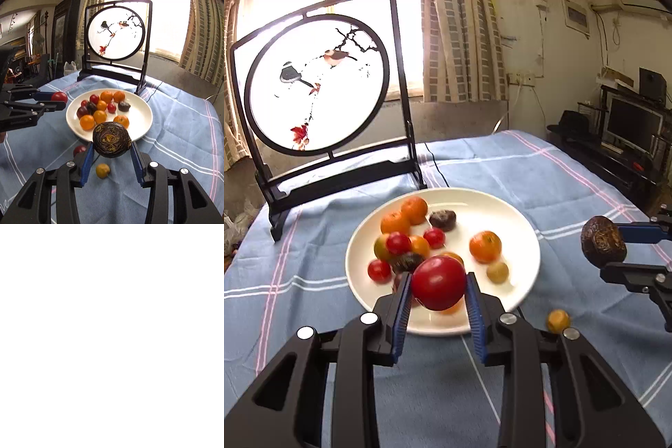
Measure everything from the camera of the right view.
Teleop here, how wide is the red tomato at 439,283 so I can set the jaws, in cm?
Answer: Probably around 3.1 centimetres.
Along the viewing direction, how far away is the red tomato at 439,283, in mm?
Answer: It's 103 millimetres away.
